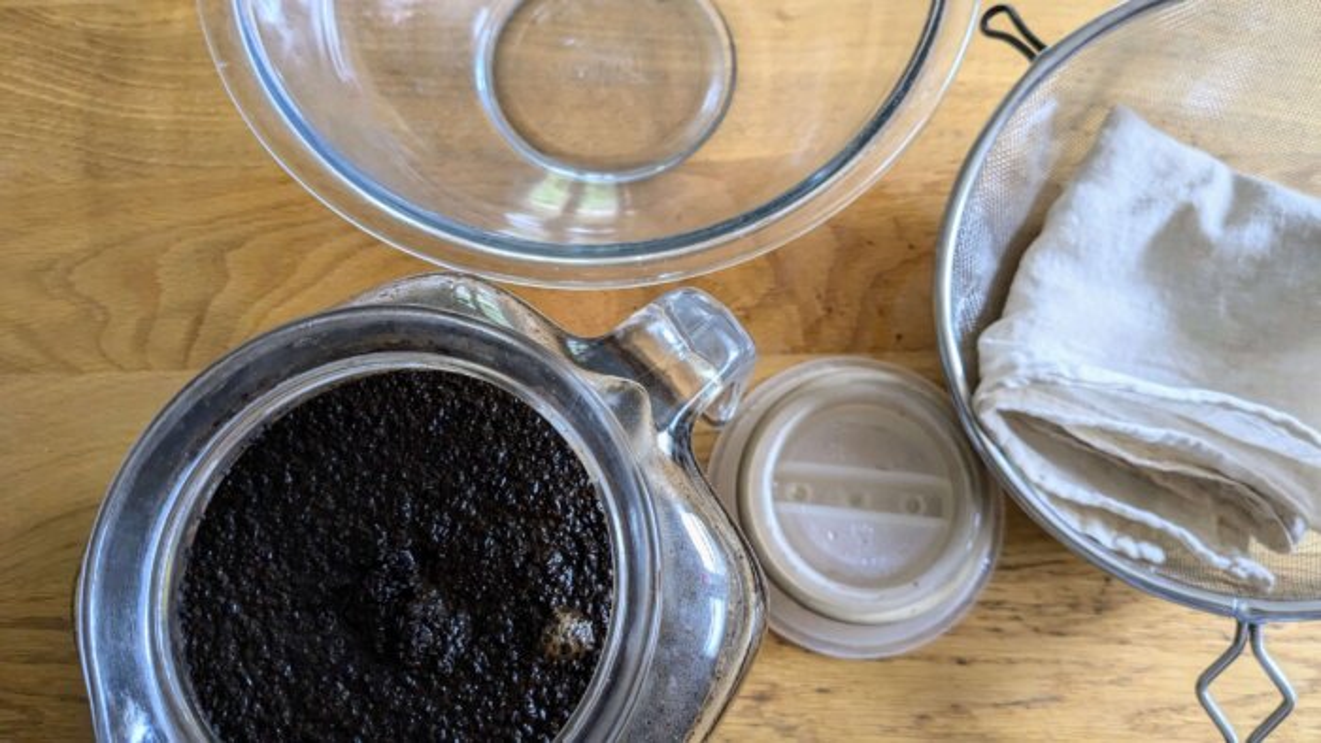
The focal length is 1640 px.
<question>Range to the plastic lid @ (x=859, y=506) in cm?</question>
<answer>62.0 cm</answer>
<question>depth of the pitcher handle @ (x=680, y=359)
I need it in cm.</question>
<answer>52.4 cm</answer>
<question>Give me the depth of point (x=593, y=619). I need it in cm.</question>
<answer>48.4 cm</answer>
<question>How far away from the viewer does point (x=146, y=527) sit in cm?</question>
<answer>48.3 cm</answer>
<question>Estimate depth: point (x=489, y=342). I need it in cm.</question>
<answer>48.5 cm</answer>
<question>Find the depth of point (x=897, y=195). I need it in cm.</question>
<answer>63.1 cm</answer>
